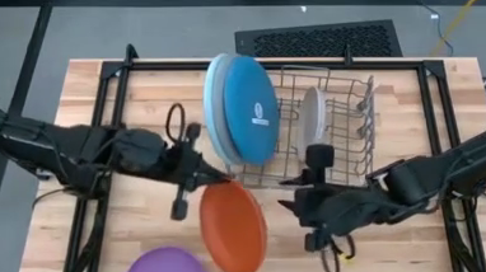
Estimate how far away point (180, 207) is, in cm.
71.1
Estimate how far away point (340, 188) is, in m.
0.676
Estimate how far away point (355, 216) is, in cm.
56.6
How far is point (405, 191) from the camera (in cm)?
59.7
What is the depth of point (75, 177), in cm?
88.2
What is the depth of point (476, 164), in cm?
60.5
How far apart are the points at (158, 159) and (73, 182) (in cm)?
28.5
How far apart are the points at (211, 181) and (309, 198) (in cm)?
21.2
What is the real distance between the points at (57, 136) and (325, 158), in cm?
45.9
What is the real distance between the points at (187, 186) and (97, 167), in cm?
15.7
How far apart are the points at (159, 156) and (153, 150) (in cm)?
7.6
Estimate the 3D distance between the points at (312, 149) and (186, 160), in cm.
21.5
